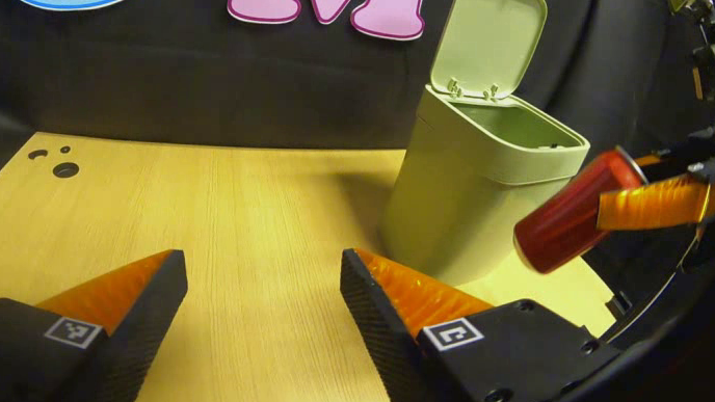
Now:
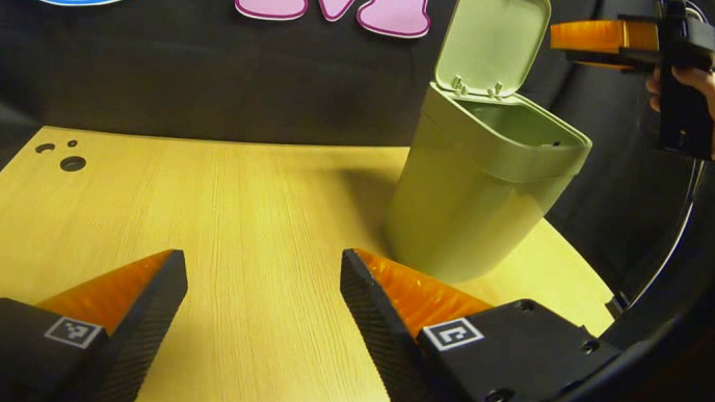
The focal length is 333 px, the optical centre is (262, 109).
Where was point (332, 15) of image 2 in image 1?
[325, 18]
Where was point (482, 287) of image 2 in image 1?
[481, 288]
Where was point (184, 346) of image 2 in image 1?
[182, 350]
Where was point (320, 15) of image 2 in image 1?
[313, 18]
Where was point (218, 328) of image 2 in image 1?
[216, 333]
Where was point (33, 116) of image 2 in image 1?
[26, 122]
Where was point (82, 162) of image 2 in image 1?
[75, 168]
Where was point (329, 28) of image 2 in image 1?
[323, 31]
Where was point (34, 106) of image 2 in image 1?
[27, 112]
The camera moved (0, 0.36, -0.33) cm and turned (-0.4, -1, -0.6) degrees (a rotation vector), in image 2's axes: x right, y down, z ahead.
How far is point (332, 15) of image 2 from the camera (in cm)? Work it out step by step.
Match in image 1: (325, 18)
Lens distortion: too large to triangulate
Estimated depth ≈ 52.2 cm
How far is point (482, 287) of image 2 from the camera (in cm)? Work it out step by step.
Match in image 1: (481, 288)
Lens distortion: too large to triangulate
Estimated depth ≈ 36.7 cm
